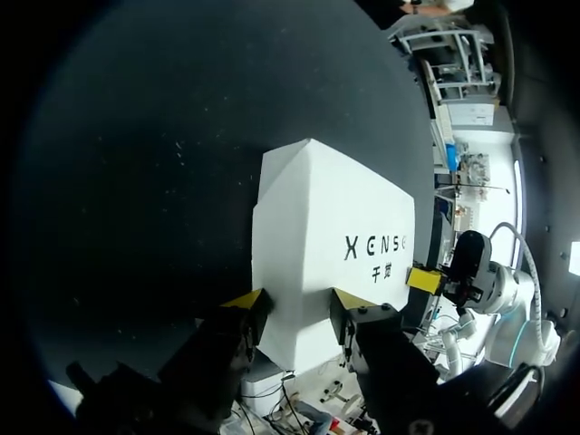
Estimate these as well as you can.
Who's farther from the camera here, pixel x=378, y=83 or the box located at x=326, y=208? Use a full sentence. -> Checking pixel x=378, y=83 against the box located at x=326, y=208, the farther from the camera turns out to be pixel x=378, y=83.
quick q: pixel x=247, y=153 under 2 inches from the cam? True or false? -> false
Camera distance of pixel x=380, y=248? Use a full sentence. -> From the lens, pixel x=380, y=248 is about 5.8 inches away.
